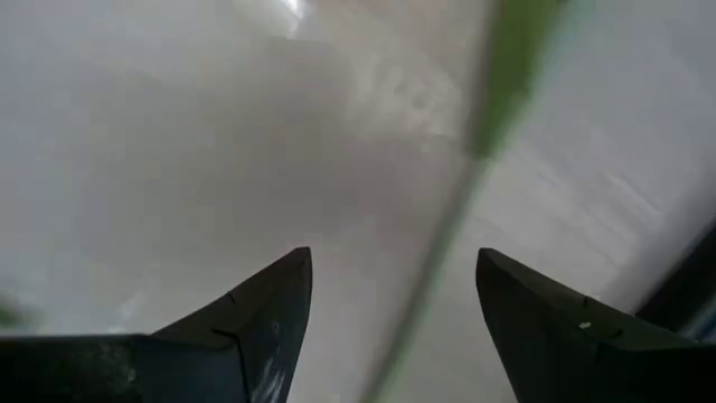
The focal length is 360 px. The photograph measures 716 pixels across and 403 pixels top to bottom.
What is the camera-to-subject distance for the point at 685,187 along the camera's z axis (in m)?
0.143

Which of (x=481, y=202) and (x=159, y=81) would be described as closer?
(x=159, y=81)

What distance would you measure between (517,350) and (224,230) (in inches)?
3.45

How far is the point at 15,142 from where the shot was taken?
0.094 metres

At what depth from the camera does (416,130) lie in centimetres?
11.4

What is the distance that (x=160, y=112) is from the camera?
0.099m

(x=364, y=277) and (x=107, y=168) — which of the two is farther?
(x=364, y=277)

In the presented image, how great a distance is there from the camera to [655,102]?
129 mm

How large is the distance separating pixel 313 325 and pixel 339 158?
6.0 cm

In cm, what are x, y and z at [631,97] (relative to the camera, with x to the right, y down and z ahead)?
(9.5, -3.7, 12.6)

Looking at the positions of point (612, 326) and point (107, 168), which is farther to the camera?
point (107, 168)

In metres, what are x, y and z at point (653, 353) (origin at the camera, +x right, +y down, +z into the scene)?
(0.040, 0.021, 0.050)

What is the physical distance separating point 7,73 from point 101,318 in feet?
0.237

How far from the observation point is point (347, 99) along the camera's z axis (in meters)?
0.107

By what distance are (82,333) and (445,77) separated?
0.455 feet

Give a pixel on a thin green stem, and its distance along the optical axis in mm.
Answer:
(432, 265), 130 mm

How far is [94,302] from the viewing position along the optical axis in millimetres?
110

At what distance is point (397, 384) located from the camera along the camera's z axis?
0.143 m
